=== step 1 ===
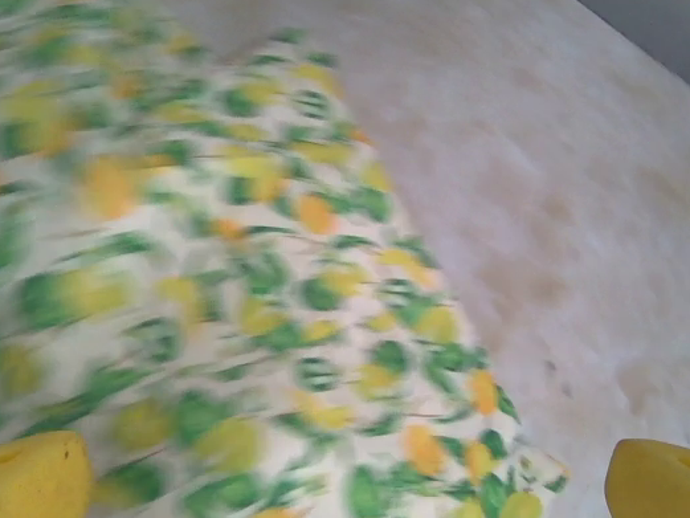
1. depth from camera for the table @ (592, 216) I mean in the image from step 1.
Looks like 37.9 cm.
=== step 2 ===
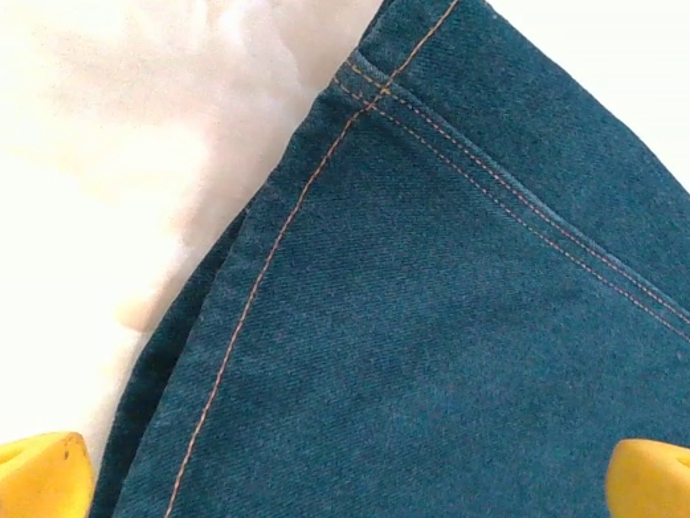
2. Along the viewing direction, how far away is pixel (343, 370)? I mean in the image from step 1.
The depth is 23.5 cm.
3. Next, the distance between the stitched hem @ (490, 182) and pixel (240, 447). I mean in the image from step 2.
About 12.4 cm, straight-line.
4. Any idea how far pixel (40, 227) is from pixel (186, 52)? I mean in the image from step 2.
Roughly 6.6 cm in a straight line.
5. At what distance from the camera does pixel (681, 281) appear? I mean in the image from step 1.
Its depth is about 37.6 cm.
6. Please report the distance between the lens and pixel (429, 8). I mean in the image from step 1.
Maybe 43.7 cm.
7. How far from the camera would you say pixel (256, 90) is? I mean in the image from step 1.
Depth: 29.0 cm.
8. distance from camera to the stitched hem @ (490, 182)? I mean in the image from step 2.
Close to 18.9 cm.
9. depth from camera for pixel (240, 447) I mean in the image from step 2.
It's 15.7 cm away.
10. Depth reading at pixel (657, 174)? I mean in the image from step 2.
Close to 21.8 cm.
